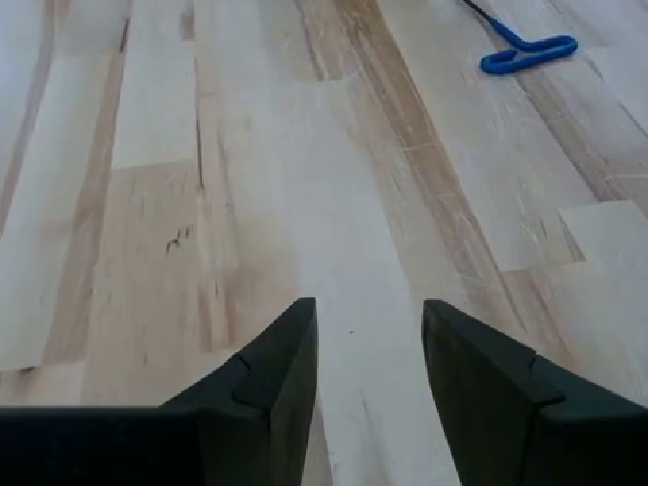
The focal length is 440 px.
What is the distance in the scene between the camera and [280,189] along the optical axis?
0.223m

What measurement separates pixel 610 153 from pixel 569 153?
0.025 metres

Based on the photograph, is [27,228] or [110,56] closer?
[27,228]

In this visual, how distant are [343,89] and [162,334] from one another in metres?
0.180

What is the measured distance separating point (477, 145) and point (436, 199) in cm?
5.0

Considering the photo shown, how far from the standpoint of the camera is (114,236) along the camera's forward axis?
0.205m

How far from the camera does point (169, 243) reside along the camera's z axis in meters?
0.203

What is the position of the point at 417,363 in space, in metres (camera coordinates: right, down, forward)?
(0.038, 0.048, 0.173)

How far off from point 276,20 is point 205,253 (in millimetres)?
202

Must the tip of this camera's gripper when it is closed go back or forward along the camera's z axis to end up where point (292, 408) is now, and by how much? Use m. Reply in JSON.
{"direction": "back", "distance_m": 0.038}

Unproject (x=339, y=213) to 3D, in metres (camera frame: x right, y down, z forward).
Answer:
(0.008, -0.014, 0.215)

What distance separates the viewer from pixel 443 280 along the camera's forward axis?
7.69 inches

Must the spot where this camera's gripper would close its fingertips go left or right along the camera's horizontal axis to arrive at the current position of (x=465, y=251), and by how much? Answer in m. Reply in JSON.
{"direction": "right", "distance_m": 0.054}

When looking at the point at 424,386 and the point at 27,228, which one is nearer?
the point at 424,386

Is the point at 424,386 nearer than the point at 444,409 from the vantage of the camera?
No

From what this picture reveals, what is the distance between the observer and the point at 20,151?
0.234 metres

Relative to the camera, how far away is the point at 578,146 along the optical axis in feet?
0.810

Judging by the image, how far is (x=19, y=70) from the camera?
274 millimetres

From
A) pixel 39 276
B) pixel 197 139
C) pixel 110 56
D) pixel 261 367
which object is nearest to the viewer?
pixel 261 367

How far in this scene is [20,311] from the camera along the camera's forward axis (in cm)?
18.3

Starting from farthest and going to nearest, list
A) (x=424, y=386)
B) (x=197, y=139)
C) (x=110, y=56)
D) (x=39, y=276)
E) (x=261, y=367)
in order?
1. (x=110, y=56)
2. (x=197, y=139)
3. (x=39, y=276)
4. (x=424, y=386)
5. (x=261, y=367)

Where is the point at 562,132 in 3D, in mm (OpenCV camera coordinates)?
(141, -65, 253)

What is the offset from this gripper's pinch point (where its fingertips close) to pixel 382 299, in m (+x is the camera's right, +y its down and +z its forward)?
(0.013, 0.005, 0.080)

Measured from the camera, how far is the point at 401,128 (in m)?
0.252

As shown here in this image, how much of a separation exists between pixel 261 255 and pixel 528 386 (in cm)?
15.1

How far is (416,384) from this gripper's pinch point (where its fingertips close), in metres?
0.073

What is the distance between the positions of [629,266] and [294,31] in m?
0.254
